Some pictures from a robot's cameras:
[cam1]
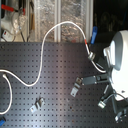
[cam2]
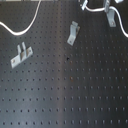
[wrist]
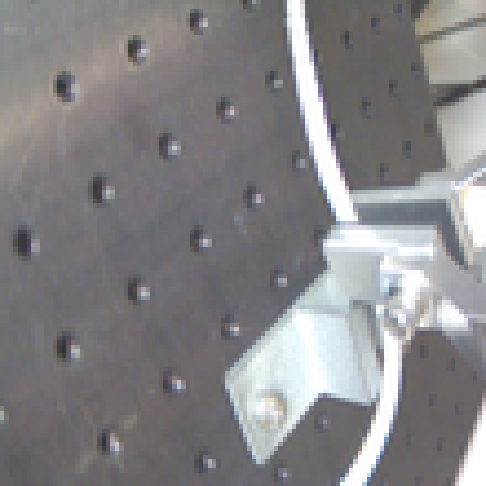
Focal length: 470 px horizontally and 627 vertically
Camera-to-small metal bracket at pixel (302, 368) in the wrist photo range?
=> 17.0 cm
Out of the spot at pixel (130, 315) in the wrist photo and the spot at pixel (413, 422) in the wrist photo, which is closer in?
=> the spot at pixel (130, 315) in the wrist photo
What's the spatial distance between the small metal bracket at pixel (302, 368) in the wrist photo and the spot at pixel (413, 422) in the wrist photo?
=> 8.8 cm
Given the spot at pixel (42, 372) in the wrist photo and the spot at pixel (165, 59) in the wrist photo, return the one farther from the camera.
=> the spot at pixel (165, 59) in the wrist photo
